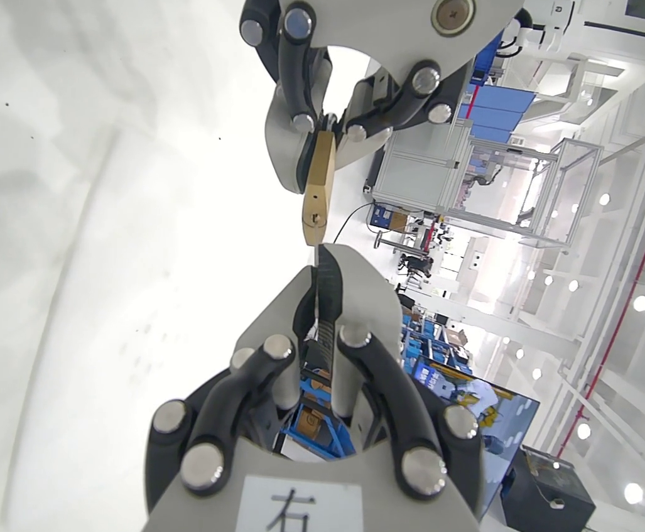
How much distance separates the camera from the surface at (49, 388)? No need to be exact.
0.19 metres
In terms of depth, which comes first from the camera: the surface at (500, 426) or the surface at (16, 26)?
The surface at (16, 26)
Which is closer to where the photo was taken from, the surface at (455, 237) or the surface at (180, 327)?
The surface at (180, 327)
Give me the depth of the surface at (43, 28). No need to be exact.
0.13 metres
